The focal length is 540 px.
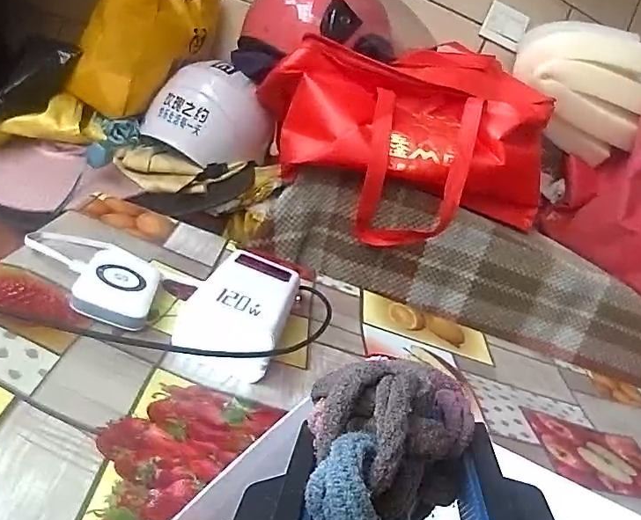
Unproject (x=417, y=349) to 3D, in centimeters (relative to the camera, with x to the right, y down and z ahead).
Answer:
(9.7, 9.0, 53.2)

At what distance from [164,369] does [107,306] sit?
63mm

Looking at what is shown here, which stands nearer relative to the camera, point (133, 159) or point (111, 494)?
point (111, 494)

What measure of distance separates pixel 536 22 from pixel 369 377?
1084 mm

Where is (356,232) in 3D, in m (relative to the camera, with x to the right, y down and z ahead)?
(0.047, -0.036, 0.720)

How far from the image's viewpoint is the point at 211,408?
31.9 cm

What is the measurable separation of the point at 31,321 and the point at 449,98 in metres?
0.585

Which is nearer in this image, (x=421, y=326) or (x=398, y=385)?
(x=398, y=385)

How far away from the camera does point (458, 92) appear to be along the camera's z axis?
27.38 inches

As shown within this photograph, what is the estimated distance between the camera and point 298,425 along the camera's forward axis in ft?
0.889

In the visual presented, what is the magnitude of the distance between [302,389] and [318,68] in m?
0.473

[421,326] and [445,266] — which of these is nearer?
[421,326]

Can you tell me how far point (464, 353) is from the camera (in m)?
0.563

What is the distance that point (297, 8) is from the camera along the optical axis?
0.762 metres

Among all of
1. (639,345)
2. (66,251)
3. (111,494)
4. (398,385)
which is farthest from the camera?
(639,345)

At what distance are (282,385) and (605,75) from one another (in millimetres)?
690

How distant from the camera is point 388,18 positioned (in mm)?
845

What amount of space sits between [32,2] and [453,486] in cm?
117.6

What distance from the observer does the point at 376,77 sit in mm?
703

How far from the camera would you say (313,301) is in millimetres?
542

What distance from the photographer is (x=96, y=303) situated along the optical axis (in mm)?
350

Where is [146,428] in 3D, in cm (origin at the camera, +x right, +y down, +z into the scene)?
(-9.7, 8.9, 27.6)

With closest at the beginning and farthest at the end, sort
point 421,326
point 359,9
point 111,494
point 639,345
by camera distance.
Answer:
1. point 111,494
2. point 421,326
3. point 639,345
4. point 359,9
